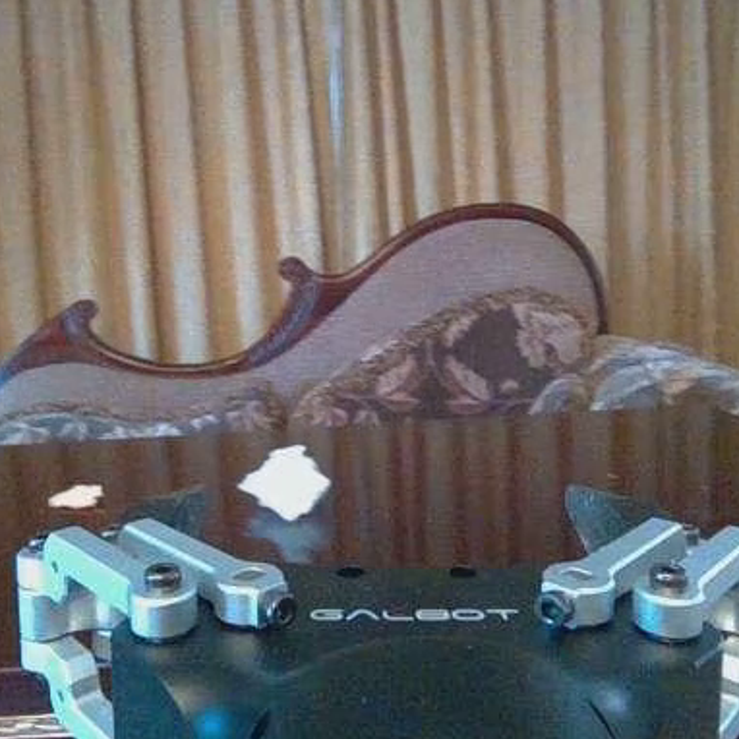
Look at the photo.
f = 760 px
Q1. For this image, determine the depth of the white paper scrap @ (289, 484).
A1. 55.8 centimetres.

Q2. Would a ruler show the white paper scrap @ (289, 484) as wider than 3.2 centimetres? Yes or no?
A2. Yes.

